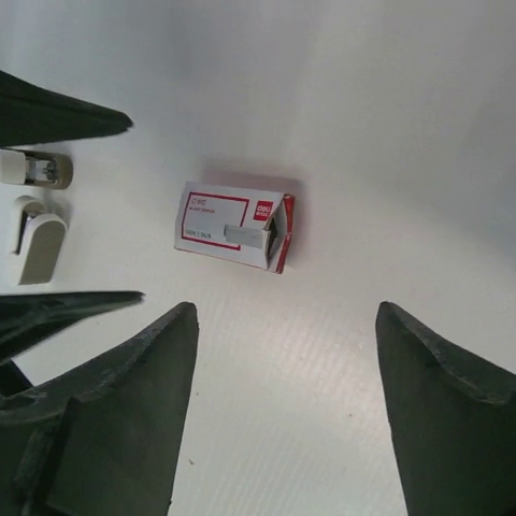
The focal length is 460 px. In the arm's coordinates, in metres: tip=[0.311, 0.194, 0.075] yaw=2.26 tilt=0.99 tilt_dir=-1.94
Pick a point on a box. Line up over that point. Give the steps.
Box: at (212, 220)
Where the gripper would land: (381, 287)
Offset right in the picture ≈ -0.088 m
Offset up in the picture ≈ 0.030 m
Picture right, in the arm's axes = (cos(yaw), sin(yaw)) = (cos(2.26), sin(2.26)) = (-0.636, 0.772)
Picture up, in the arm's axes = (-sin(yaw), cos(yaw)) = (-0.772, -0.636)
Move = offset right × picture right + offset up × picture up = -0.088 × (-0.636, 0.772) + 0.030 × (-0.772, -0.636) = (0.033, -0.087) m
Target = tip + move = (0.311, 0.194) + (0.033, -0.087) = (0.344, 0.107) m
Distance to move = √(0.033² + (-0.087)²) = 0.093 m
Lined up before the move (within 0.02 m)? 0.093 ≥ 0.02, so no
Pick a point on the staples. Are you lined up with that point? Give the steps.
Staples: at (241, 230)
Where the gripper would land: (381, 287)
Offset right in the picture ≈ -0.068 m
Offset up in the picture ≈ 0.025 m
Picture right, in the arm's axes = (cos(yaw), sin(yaw)) = (cos(2.26), sin(2.26)) = (-0.636, 0.772)
Picture up, in the arm's axes = (-sin(yaw), cos(yaw)) = (-0.772, -0.636)
Move = offset right × picture right + offset up × picture up = -0.068 × (-0.636, 0.772) + 0.025 × (-0.772, -0.636) = (0.024, -0.068) m
Target = tip + move = (0.311, 0.194) + (0.024, -0.068) = (0.335, 0.126) m
Distance to move = √(0.024² + (-0.068)²) = 0.072 m
Lined up (within 0.02 m)? 0.072 ≥ 0.02, so no
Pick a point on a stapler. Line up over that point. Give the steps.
Stapler: at (40, 245)
Where the gripper would land: (381, 287)
Offset right in the picture ≈ -0.262 m
Offset up in the picture ≈ 0.012 m
Picture right, in the arm's axes = (cos(yaw), sin(yaw)) = (cos(2.26), sin(2.26)) = (-0.636, 0.772)
Picture up, in the arm's axes = (-sin(yaw), cos(yaw)) = (-0.772, -0.636)
Move = offset right × picture right + offset up × picture up = -0.262 × (-0.636, 0.772) + 0.012 × (-0.772, -0.636) = (0.157, -0.210) m
Target = tip + move = (0.311, 0.194) + (0.157, -0.210) = (0.468, -0.016) m
Distance to move = √(0.157² + (-0.210)²) = 0.262 m
Lined up before the move (within 0.02 m)? 0.262 ≥ 0.02, so no
